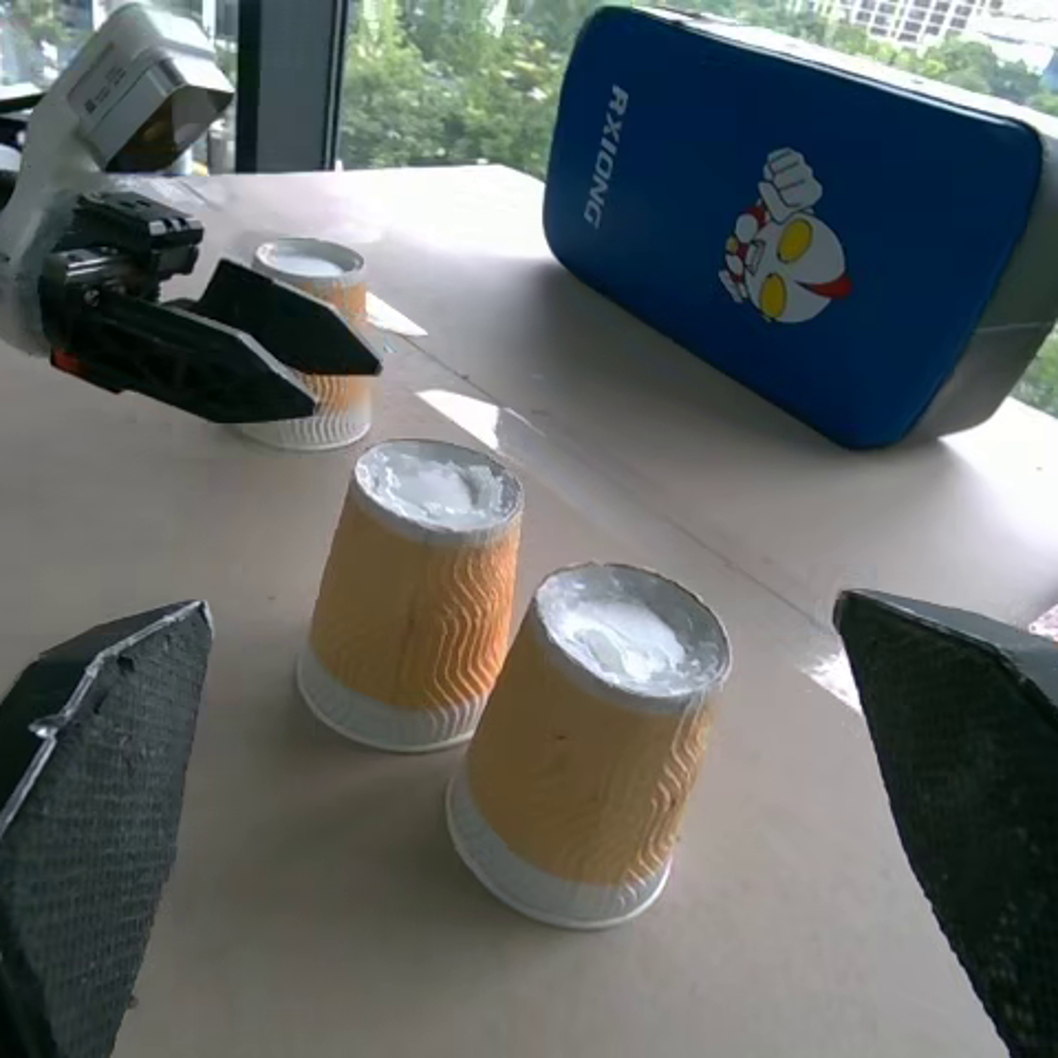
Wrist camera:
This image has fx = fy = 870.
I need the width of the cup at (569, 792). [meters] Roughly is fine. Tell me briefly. Edge to edge, the cup at (569, 792) spans 0.06 m.
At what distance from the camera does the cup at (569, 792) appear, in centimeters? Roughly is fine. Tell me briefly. In camera coordinates, the cup at (569, 792) has a depth of 23 cm.
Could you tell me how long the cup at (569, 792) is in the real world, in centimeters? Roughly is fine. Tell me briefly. The true length of the cup at (569, 792), not its pixel size, is 10 cm.
